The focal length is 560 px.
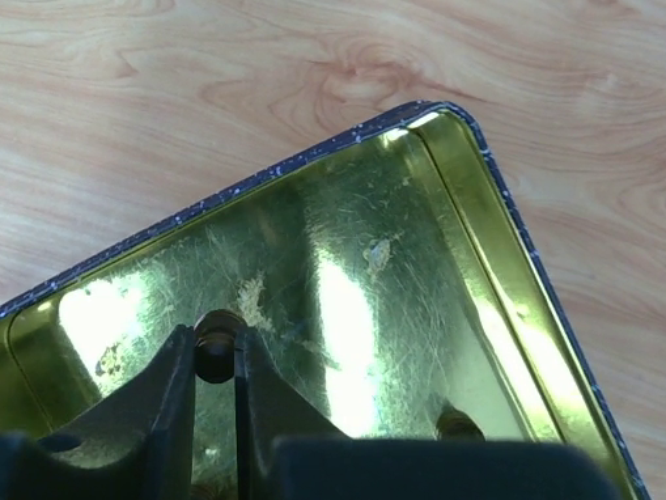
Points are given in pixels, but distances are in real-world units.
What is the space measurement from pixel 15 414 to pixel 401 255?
0.142 m

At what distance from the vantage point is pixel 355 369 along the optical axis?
0.683 feet

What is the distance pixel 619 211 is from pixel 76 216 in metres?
0.194

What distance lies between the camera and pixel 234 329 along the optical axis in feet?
0.469

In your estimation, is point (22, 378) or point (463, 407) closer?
point (22, 378)

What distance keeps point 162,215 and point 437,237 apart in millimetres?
98

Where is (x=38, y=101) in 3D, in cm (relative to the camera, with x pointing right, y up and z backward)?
(-10.7, 5.5, -19.3)

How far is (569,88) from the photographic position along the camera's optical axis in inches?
8.25

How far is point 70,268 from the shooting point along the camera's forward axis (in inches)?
7.62

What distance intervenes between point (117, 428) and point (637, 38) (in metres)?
0.211

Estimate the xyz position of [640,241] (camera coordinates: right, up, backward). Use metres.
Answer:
(0.106, 0.003, -0.217)

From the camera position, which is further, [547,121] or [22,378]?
[547,121]

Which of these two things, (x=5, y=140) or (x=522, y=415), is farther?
(x=522, y=415)

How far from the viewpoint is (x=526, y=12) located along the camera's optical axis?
0.675 feet

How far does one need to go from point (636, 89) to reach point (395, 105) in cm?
8.1

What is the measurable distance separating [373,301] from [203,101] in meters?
0.094

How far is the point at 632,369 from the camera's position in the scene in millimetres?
221

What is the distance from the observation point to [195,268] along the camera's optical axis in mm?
198

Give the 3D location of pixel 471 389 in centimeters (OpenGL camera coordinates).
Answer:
(4.9, -5.1, -21.3)

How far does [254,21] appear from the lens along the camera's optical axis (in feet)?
0.648

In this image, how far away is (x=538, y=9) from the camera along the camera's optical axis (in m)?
0.206
